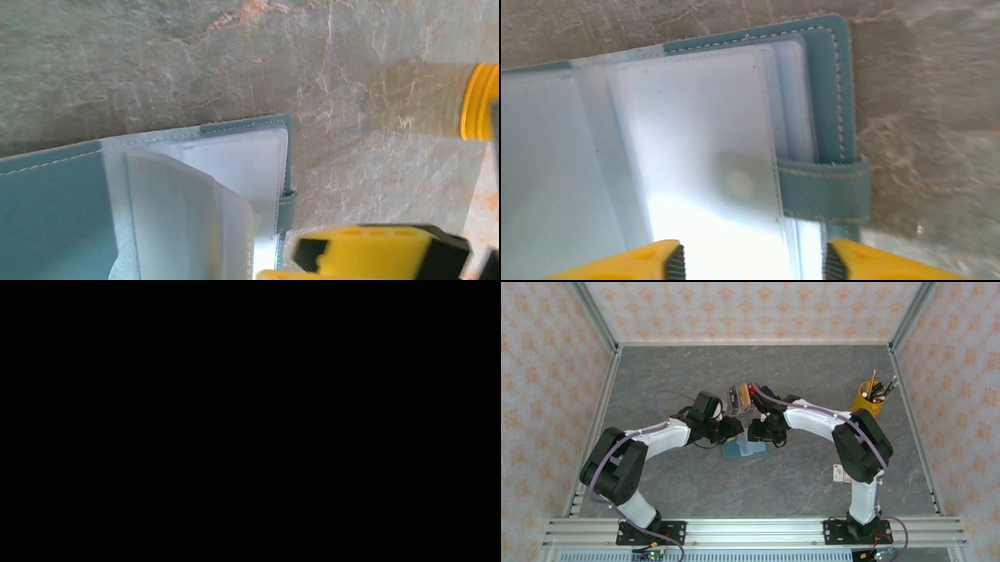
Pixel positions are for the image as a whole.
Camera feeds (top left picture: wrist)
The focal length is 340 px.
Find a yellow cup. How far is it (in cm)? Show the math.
Pixel: (482, 99)
Edges: (474, 139), (485, 62)
Size in pixels = √((485 − 474)² + (139 − 62)²) = 78 px
Real size ≈ 8.7 cm
Distance from the camera = focal length × real size / size in pixels = 340 × 8.7 / 78 = 37.9 cm
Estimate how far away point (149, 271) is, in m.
0.129
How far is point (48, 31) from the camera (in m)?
0.096
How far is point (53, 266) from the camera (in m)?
0.108
